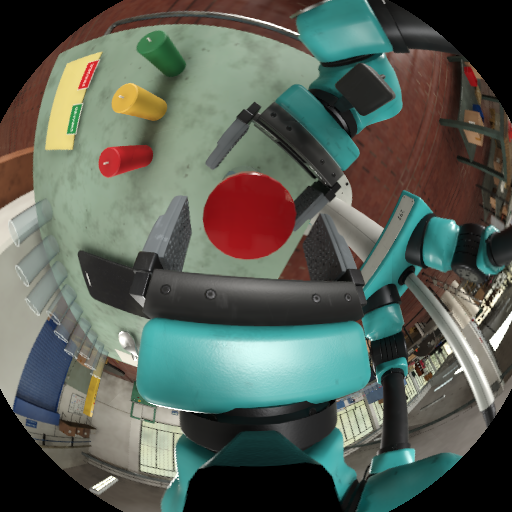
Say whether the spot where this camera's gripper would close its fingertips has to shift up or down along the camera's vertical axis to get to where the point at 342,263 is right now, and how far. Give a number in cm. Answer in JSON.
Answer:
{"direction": "down", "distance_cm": 3.0}

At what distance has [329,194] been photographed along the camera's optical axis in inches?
6.27

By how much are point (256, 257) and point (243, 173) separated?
0.076 m

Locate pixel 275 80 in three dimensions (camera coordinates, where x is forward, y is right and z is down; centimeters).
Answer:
(15.5, 2.8, -24.9)

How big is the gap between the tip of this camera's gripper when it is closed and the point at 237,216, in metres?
0.015

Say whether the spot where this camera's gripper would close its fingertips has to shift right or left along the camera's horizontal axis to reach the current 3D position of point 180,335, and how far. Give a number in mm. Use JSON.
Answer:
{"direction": "left", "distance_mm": 23}

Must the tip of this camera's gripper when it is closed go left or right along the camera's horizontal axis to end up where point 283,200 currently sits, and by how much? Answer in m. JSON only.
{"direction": "right", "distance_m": 0.024}

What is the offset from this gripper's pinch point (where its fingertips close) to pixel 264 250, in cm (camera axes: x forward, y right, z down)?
(2.8, 1.0, 2.1)

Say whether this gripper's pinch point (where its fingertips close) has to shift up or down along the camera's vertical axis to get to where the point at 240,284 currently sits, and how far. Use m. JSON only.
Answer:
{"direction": "down", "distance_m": 0.037}

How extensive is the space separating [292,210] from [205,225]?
72 millimetres

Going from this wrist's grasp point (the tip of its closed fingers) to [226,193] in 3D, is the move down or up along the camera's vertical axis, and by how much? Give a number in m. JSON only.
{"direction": "up", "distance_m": 0.022}

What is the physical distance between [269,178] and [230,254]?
0.074 meters

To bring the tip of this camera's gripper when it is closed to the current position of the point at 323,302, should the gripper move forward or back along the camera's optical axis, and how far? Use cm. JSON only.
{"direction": "back", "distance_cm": 6.0}

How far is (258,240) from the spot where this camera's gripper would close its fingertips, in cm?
2.5

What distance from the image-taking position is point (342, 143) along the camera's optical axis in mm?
124

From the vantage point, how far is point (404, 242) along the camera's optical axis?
0.377m

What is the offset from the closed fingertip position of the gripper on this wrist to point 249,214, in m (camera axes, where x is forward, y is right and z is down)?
(0.007, -0.003, -0.007)

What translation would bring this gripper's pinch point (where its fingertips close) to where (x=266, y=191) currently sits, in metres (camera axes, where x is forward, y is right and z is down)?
(-0.002, 0.010, -0.024)

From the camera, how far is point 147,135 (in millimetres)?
179

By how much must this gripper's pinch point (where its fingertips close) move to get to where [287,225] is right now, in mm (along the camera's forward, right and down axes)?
(16, 29, 0)
